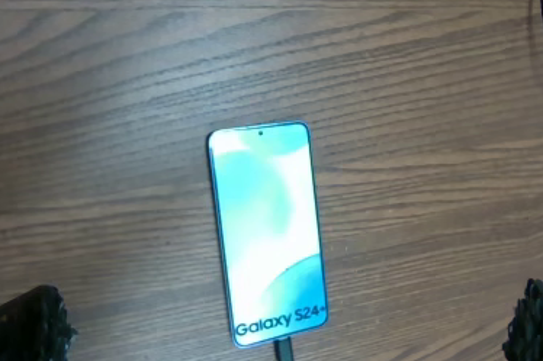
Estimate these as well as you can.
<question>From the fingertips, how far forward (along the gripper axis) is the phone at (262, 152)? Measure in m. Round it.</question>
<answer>~0.23 metres</answer>
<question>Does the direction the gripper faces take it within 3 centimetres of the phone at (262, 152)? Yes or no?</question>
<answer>no</answer>
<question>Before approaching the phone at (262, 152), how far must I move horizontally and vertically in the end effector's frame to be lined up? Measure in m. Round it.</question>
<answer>left by 0.03 metres; down by 0.08 metres</answer>
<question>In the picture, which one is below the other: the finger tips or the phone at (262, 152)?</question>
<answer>the finger tips</answer>
